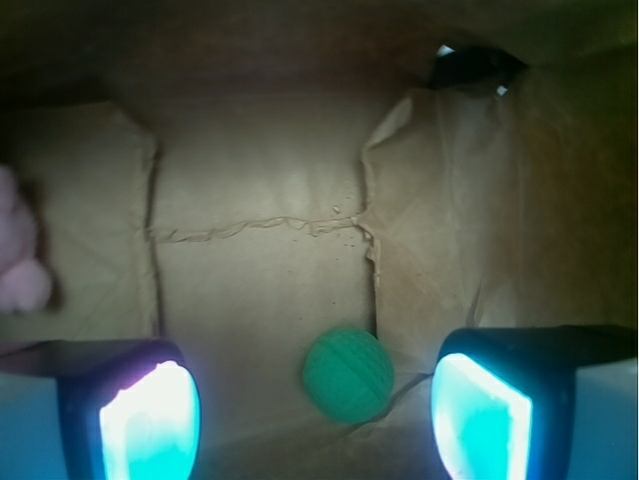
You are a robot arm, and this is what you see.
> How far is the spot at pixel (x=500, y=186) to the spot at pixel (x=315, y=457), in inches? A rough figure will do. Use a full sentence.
The estimated distance from the spot at pixel (x=315, y=457) to the spot at pixel (x=500, y=186) is 6 inches.
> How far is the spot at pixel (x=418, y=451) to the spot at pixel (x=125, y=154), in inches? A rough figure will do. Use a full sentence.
The estimated distance from the spot at pixel (x=125, y=154) to the spot at pixel (x=418, y=451) is 8 inches.
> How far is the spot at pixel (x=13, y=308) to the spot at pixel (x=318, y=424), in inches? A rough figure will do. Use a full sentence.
The estimated distance from the spot at pixel (x=318, y=424) to the spot at pixel (x=13, y=308) is 5 inches.
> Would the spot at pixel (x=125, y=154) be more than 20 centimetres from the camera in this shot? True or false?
False
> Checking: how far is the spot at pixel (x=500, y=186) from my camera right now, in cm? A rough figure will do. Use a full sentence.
The distance between the lens and the spot at pixel (x=500, y=186) is 16 centimetres.
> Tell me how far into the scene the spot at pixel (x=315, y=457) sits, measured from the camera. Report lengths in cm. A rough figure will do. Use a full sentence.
Seen from the camera, the spot at pixel (x=315, y=457) lies at a depth of 15 centimetres.
